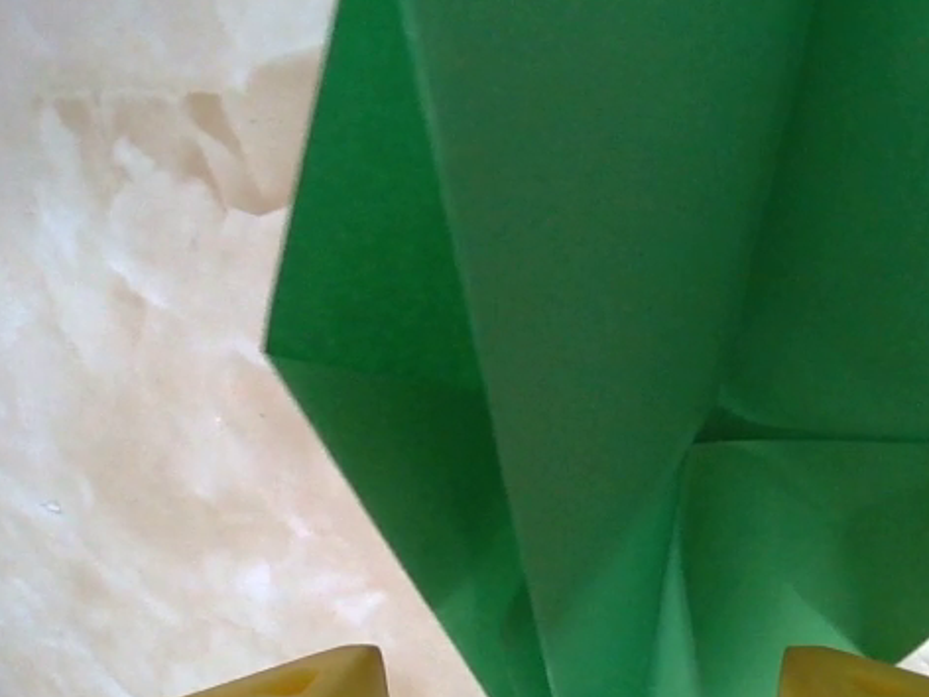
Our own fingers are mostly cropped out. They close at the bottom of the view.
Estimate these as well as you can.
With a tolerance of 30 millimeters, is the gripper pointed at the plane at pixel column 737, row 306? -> Nope.
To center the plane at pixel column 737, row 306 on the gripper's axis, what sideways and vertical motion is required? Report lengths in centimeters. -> Right by 1.9 centimeters / up by 4.1 centimeters.
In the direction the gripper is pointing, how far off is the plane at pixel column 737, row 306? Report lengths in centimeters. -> About 2.1 centimeters.
